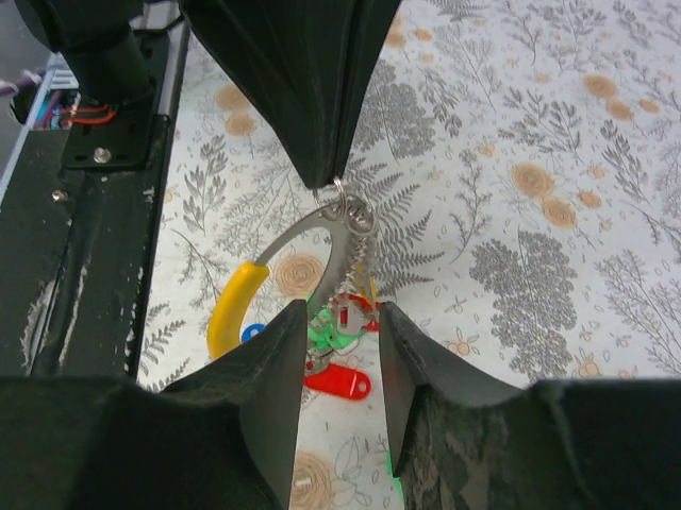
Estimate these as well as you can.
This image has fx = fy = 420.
Identify the one closer to the camera: the cloth at column 516, row 151 or the red-tagged key at column 342, row 381.

The red-tagged key is closer.

Would you mind estimating how wide the red-tagged key at column 342, row 381 is, in millimeters?

About 20 mm.

What is the Euclidean distance between the cloth at column 516, row 151 and the yellow segment at column 249, row 276, in millimeters?

Best guess: 328 mm.

